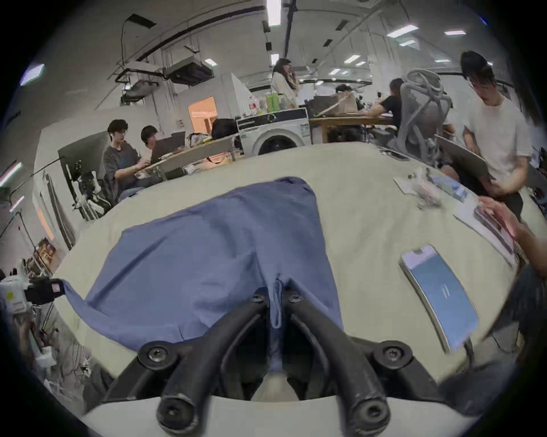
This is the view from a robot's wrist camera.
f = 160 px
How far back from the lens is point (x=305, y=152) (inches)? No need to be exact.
I'd estimate 33 inches.
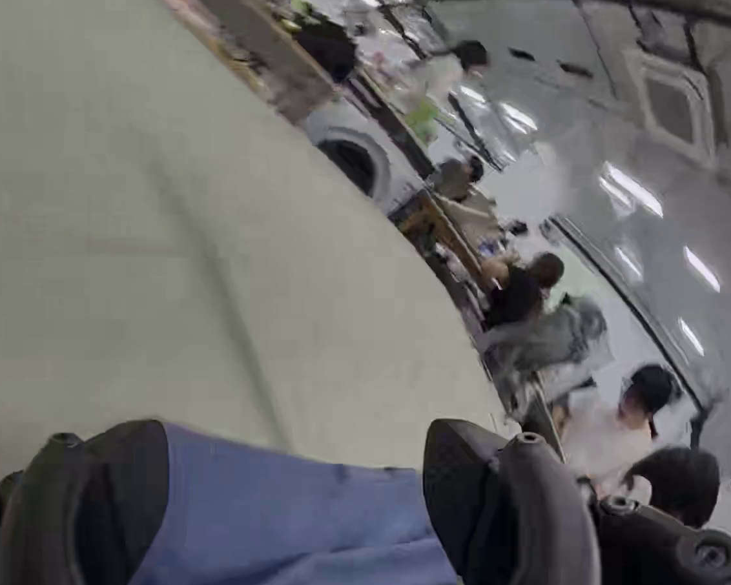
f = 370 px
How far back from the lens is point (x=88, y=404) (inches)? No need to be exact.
I'd estimate 5 inches.
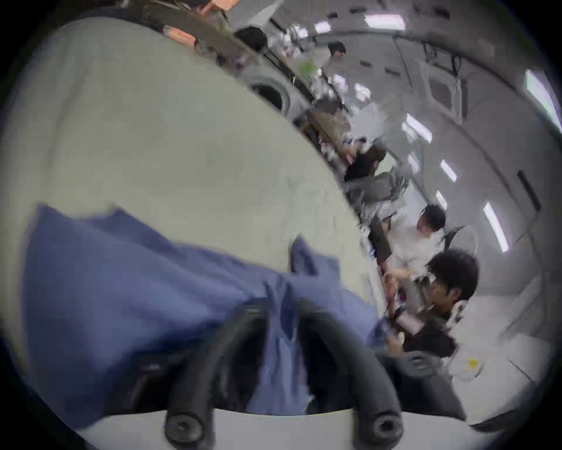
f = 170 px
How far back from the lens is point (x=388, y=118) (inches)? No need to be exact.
I'd estimate 194 inches.
